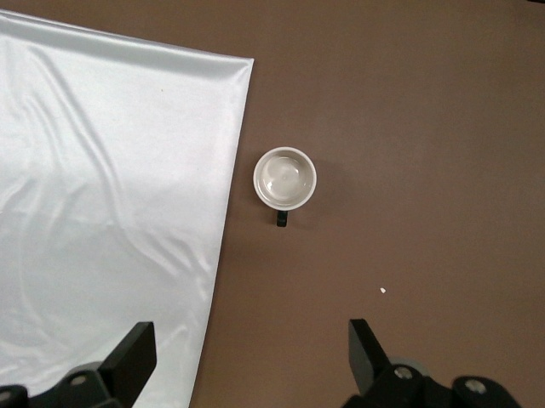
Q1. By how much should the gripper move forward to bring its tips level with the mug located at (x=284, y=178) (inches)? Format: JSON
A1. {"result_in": 16.6}

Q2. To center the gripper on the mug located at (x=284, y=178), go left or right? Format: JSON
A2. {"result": "right"}

